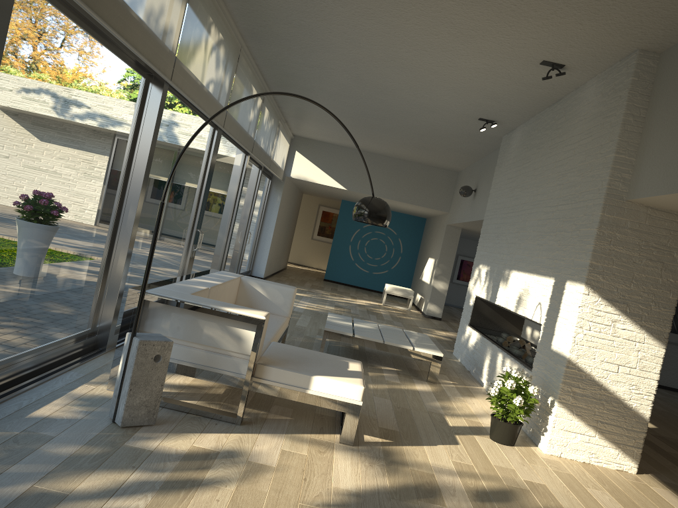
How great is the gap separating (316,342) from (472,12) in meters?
3.86

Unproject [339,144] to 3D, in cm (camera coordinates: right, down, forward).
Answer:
(2, -206, 1187)

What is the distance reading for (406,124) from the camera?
8565 mm

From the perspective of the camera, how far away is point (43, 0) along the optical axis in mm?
2886

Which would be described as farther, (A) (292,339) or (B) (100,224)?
(A) (292,339)

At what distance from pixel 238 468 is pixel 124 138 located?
8.24 ft

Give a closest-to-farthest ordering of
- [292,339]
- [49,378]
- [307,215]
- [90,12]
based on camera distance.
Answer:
[90,12] → [49,378] → [292,339] → [307,215]

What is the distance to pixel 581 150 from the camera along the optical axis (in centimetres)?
497

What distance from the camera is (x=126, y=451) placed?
2.82m

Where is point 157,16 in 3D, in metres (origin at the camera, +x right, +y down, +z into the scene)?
(-1.21, -1.54, 3.91)

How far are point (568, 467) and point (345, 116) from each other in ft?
20.4

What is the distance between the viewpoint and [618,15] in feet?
12.6

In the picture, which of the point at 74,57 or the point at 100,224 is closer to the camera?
the point at 74,57

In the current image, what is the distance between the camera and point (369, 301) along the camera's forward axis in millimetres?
12756

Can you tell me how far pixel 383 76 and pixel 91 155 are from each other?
3.61 m

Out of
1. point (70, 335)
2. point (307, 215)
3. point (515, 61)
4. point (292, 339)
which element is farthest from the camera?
point (307, 215)

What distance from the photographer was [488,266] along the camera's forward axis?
7.21 meters

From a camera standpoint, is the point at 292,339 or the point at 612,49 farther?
the point at 292,339

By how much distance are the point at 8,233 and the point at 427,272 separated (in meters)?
10.8

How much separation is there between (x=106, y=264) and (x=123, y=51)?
1.53 m

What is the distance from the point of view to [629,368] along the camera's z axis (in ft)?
14.2

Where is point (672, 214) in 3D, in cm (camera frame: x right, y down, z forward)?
(244, -23, 429)

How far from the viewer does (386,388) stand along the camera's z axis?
5.23 metres
